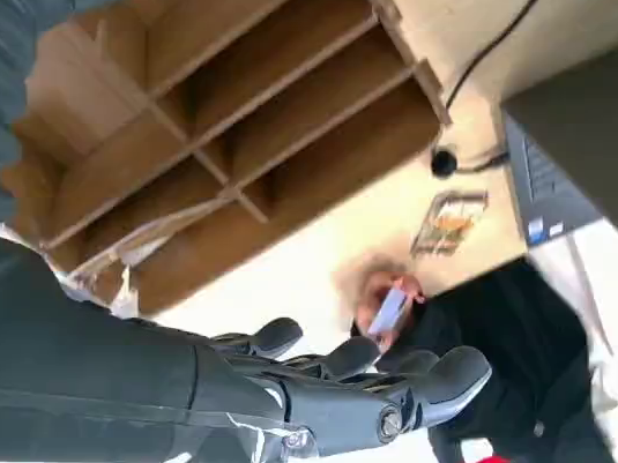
Tell which is farther away: the point at [585, 278] or the point at [106, 125].
It would be the point at [585, 278].

Estimate how far from the lens the point at [74, 183] is. In millimeters, please.
Depth: 287 millimeters.

depth of the point at [270, 125]
In millimeters, please.
Roughly 250 millimeters from the viewpoint.

In this picture, how far from the camera is the point at [403, 114], in millimeters?
It's 245 millimeters away.

Guess how far the point at [365, 176] is from the lens. In millimeters, please.
239 millimeters, roughly.

the point at [289, 286] further than 800 millimeters from cam
Write 1 for yes and 0 for no.
0

